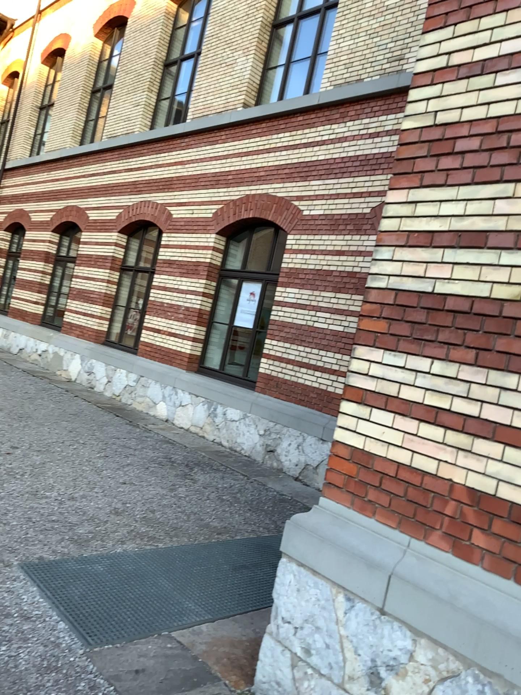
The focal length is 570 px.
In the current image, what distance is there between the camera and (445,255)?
2.56 m

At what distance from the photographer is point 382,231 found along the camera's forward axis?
2857 mm

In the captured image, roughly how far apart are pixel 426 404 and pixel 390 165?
122 centimetres

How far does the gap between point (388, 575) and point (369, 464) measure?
493 mm

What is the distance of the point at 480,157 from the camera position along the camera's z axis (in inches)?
98.7

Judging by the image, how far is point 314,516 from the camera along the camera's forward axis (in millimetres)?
2807

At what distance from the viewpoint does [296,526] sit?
2822 millimetres

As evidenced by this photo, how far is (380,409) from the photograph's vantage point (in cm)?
268

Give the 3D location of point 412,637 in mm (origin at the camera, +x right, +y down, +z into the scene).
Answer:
(613, 1194, 2295)

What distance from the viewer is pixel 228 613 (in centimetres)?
352

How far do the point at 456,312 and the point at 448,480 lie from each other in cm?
71

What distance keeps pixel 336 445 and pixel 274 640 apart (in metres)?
0.99

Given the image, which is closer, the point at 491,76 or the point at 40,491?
the point at 491,76

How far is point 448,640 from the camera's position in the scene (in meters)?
2.18

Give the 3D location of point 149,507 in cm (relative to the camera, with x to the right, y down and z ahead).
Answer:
(-93, 142, 484)

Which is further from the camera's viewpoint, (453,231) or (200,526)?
(200,526)

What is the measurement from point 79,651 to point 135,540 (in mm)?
1524

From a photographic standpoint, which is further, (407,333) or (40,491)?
(40,491)

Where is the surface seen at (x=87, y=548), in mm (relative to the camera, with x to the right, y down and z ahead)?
(-1224, 1477, 4059)

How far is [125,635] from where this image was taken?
10.00 feet

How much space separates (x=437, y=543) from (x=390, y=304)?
1.08 metres
